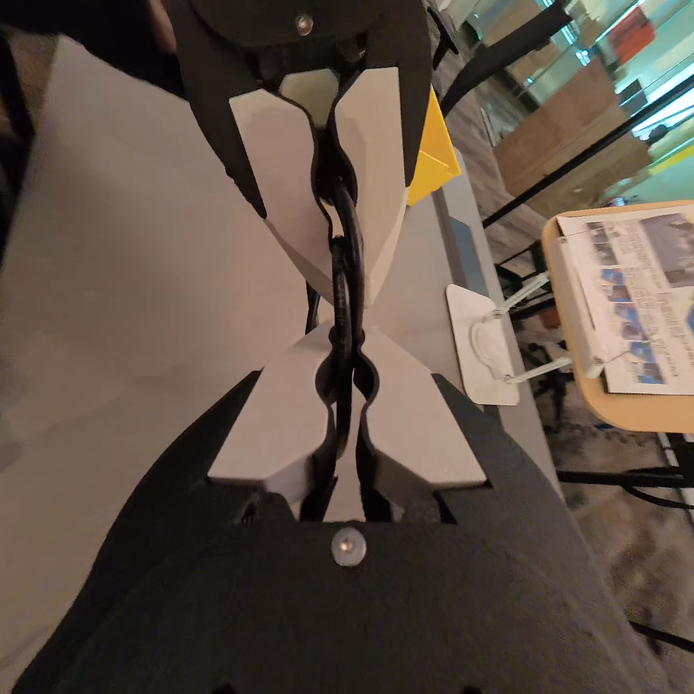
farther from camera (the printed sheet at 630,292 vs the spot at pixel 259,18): the printed sheet at 630,292
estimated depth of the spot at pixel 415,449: 2.8 inches
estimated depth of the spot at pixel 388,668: 1.5 inches
